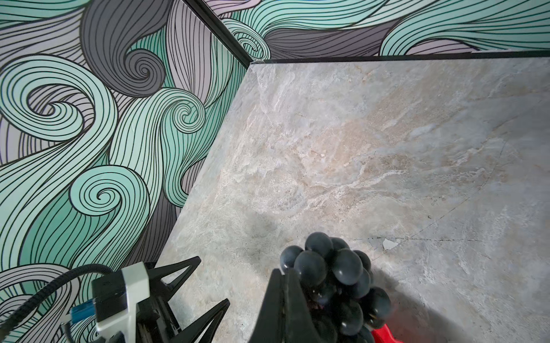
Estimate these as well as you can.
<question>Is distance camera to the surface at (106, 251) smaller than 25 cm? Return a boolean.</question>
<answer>False</answer>
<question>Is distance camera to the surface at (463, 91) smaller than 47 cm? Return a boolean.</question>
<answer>True</answer>
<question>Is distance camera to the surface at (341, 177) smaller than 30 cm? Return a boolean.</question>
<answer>False</answer>
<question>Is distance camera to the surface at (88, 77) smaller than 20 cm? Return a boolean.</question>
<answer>False</answer>
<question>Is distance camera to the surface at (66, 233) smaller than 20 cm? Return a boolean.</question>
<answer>False</answer>
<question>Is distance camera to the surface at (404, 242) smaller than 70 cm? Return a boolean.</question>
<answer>True</answer>
